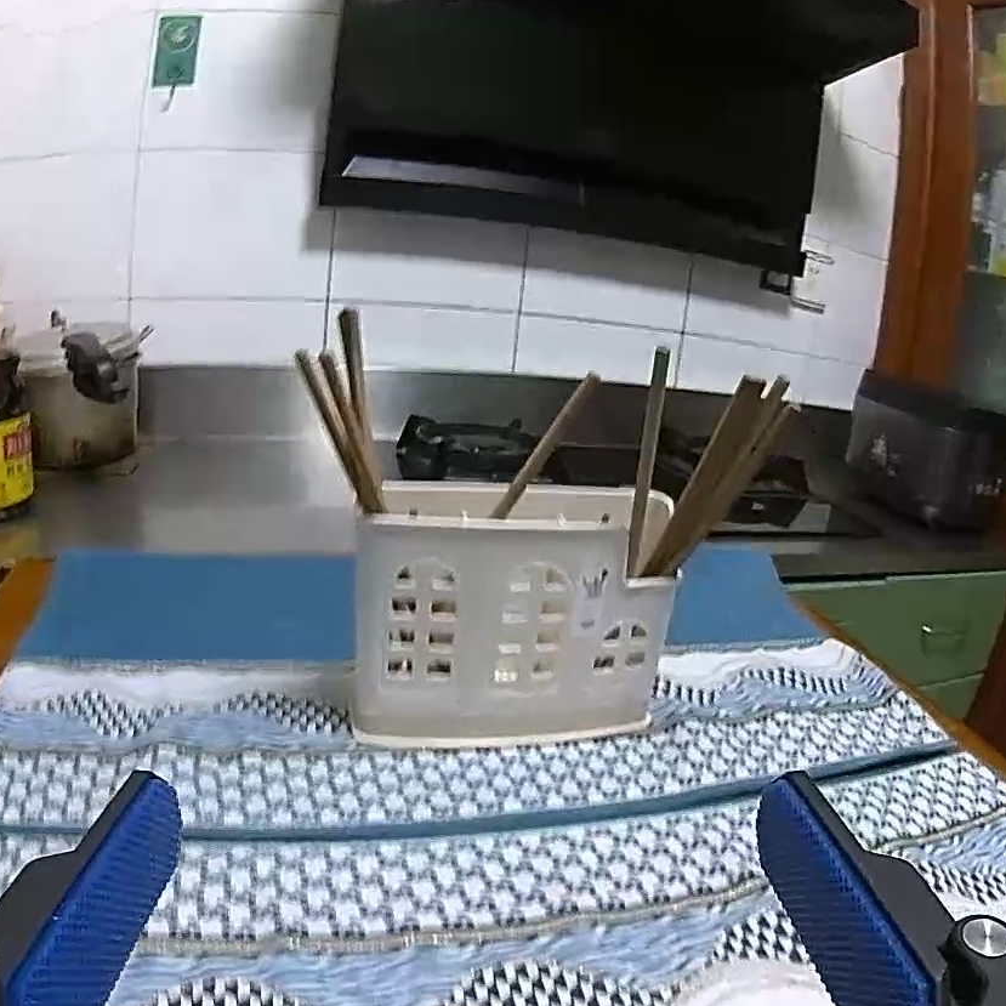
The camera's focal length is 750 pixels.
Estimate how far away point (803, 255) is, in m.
1.252
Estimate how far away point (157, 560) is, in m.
0.616
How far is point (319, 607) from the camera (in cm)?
58.9
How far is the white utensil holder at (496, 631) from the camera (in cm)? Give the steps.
Real span ≈ 18.8 cm
Edges: (356, 613), (668, 619)
Span in the image = sqrt((668 - 356)^2 + (619 - 613)^2) = 312 px
Depth = focal length * real span / span in the image = 750 * 18.8 / 312 = 45.2 cm
